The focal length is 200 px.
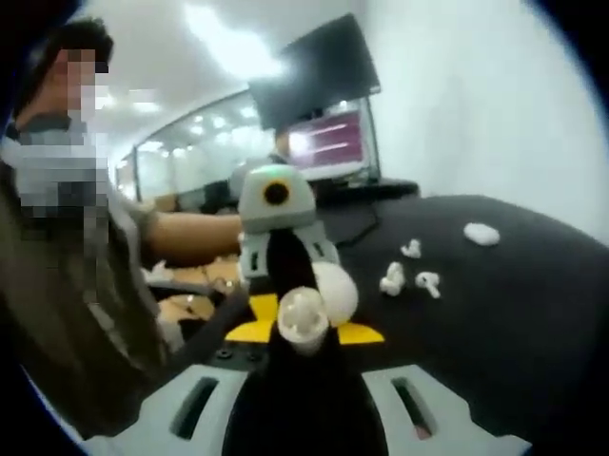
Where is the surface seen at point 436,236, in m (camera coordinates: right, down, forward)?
(0.207, 0.011, 0.272)

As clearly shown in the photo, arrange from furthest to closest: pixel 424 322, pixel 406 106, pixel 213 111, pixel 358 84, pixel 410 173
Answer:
pixel 213 111 > pixel 410 173 > pixel 406 106 > pixel 358 84 > pixel 424 322

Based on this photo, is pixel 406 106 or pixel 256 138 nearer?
pixel 406 106

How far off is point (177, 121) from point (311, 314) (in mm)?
3849

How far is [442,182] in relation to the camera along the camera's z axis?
0.873 meters

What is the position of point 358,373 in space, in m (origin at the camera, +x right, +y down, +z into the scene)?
(0.019, 0.052, 0.057)

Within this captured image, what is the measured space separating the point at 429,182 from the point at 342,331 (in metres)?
1.250

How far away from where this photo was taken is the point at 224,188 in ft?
7.588

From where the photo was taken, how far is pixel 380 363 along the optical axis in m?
0.061

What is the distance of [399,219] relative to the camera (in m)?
0.394

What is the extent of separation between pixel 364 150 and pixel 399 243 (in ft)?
1.656

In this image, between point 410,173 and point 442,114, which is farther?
point 410,173

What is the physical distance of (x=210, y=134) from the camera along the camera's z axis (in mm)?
2726

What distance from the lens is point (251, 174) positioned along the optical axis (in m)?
0.183

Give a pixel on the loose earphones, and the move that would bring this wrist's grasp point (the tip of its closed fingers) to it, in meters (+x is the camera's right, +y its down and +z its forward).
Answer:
(392, 278), offset (0.064, -0.012, 0.033)

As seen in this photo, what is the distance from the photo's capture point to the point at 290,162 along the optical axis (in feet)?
2.998

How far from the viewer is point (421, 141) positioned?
103.0 cm

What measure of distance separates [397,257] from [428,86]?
106.7 centimetres
